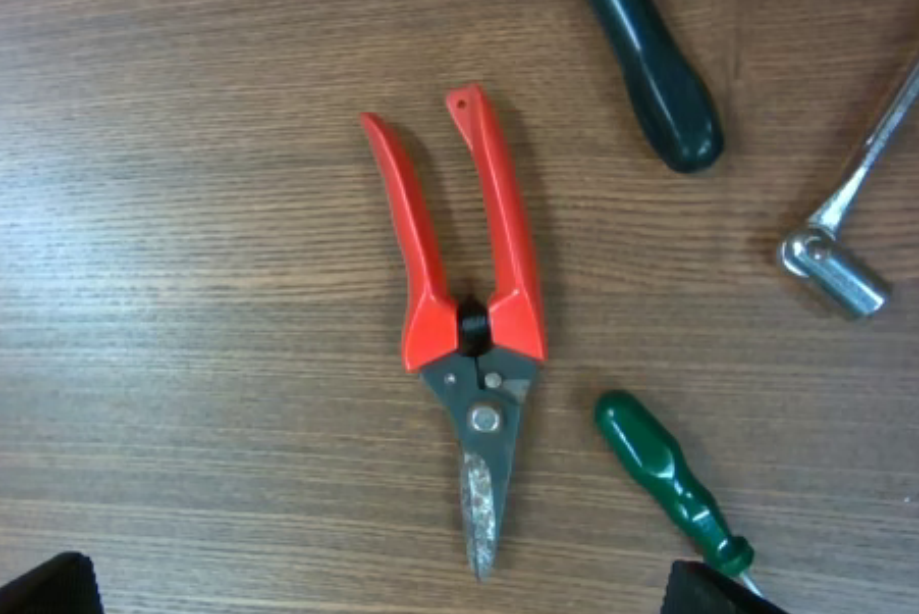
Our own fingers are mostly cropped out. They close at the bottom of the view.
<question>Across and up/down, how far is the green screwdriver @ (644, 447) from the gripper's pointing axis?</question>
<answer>8.8 cm to the right; 5.1 cm down.</answer>
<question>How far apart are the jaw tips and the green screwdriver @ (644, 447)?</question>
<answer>15.3 cm.</answer>
